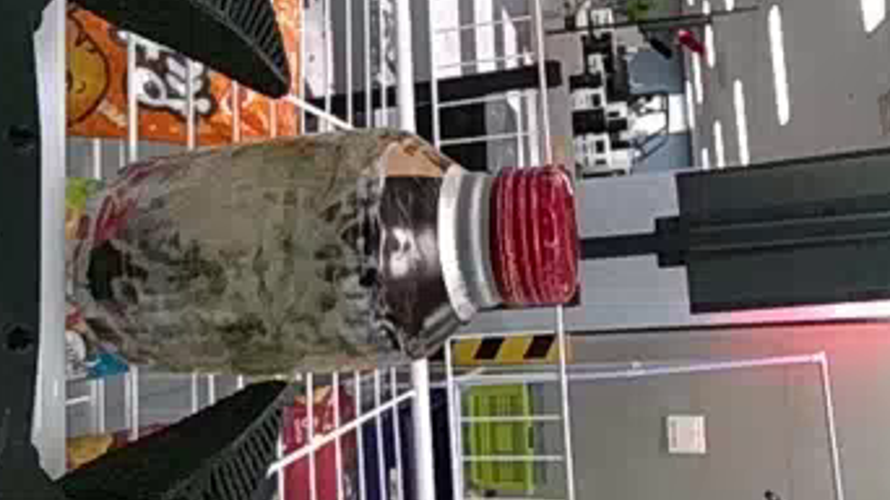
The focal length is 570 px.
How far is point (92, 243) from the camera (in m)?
0.144
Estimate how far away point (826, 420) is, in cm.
173.7
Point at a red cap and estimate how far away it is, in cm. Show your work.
Position in the image: (534, 238)
Edges: (536, 170), (536, 305)
Size in pixels = 305 - 170 = 135 px
Real size ≈ 3.5 cm
Depth = focal length · real size / size in pixels = 570 · 3.5 / 135 = 14.8 cm
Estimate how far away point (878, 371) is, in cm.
177.0
